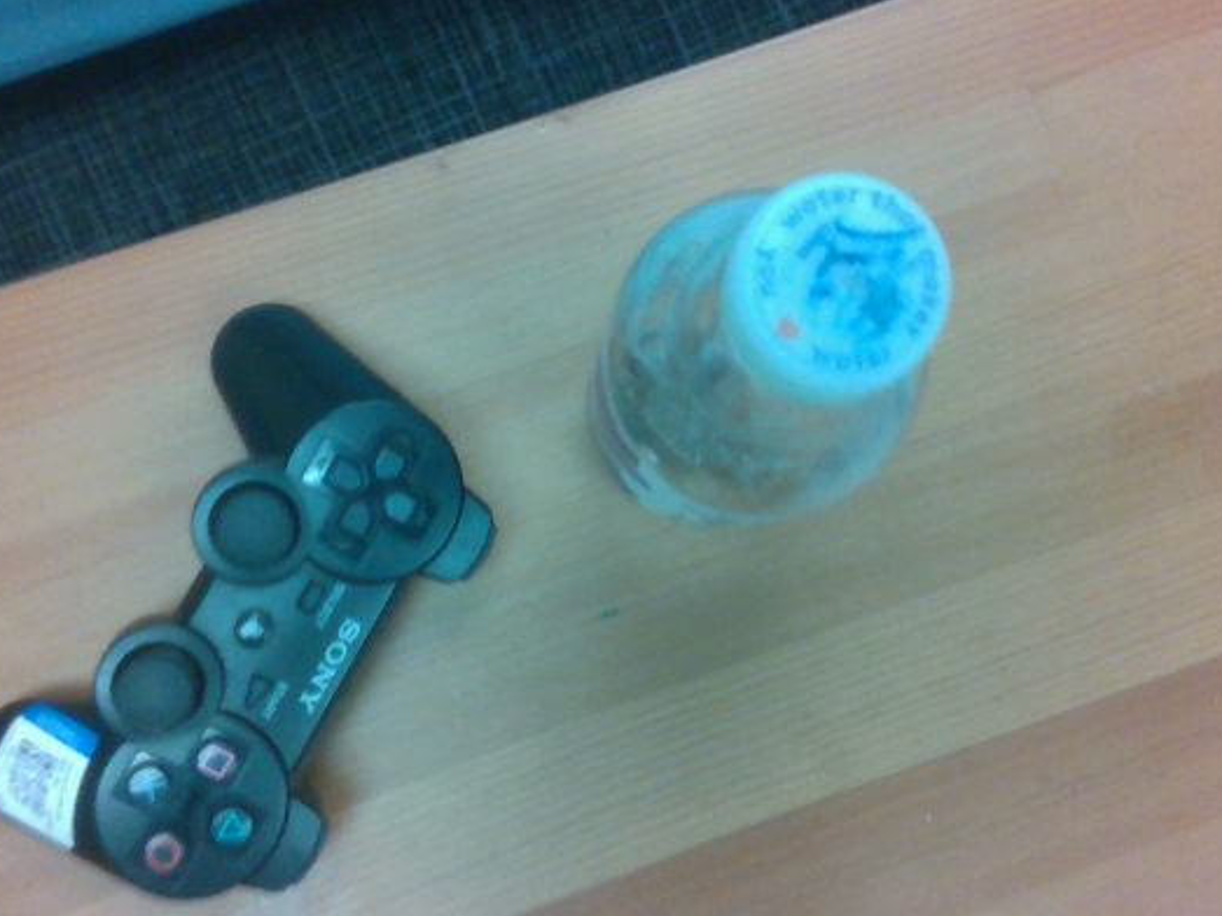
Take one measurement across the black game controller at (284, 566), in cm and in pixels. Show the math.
True span ~ 14.1 cm
Edges: (104, 866), (391, 389)
Span in pixels = sqrt((391 - 104)**2 + (866 - 389)**2) = 557 px
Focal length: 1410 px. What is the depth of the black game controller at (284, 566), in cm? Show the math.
Depth = focal length * true span / span in pixels = 1410 * 14.1 / 557 = 35.7 cm
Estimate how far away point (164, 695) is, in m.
0.361
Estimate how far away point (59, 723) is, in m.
0.373
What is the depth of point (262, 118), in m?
0.920
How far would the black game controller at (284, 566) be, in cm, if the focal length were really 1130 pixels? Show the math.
Depth = focal length * true span / span in pixels = 1130 * 14.1 / 557 = 28.6 cm
